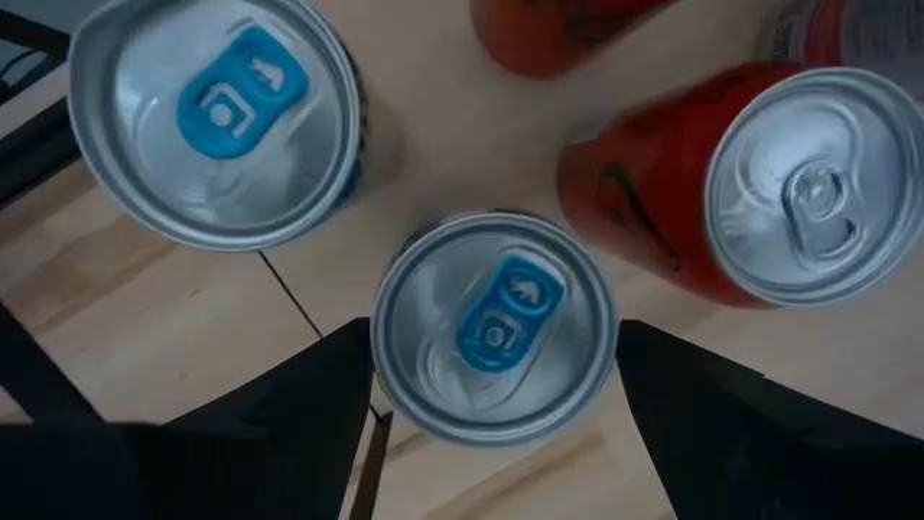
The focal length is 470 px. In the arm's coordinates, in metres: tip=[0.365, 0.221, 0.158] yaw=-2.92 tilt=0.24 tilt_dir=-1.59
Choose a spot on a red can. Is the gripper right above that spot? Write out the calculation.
Red can: pixel (540, 35)
Going straight down, the gripper lands at: (508, 346)
Error right in the image ≈ 0.018 m
Error up in the image ≈ 0.088 m
Image right, in the arm's axes = (cos(yaw), sin(yaw)) = (cos(-2.92), sin(-2.92)) = (-0.976, -0.220)
Image up, in the arm's axes = (-sin(yaw), cos(yaw)) = (0.220, -0.976)
Move = error right · image right + error up · image up = 0.018 · (-0.976, -0.220) + 0.088 · (0.220, -0.976) = (0.002, -0.090) m
New position = tip + move = (0.365, 0.221) + (0.002, -0.090) = (0.367, 0.131) m
Distance to move = √(0.002² + (-0.090)²) = 0.090 m
Lined up (within 0.02 m)? 0.090 ≥ 0.02, so no
